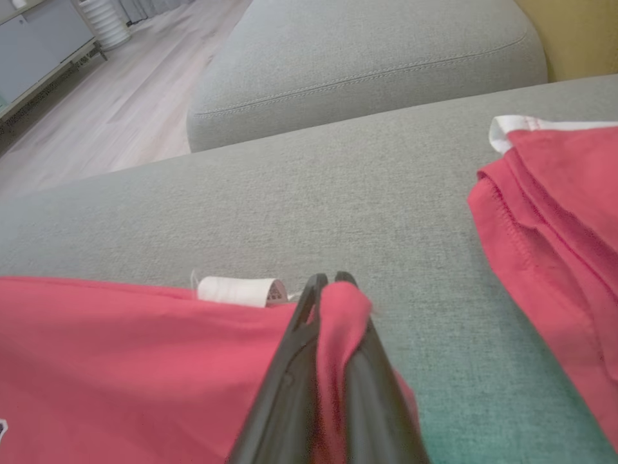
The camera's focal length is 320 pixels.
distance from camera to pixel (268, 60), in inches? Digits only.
20.2
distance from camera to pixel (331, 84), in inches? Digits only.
17.9
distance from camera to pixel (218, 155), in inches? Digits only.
13.2
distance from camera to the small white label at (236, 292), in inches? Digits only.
4.5
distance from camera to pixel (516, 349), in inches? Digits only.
4.9
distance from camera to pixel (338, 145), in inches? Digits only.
10.8
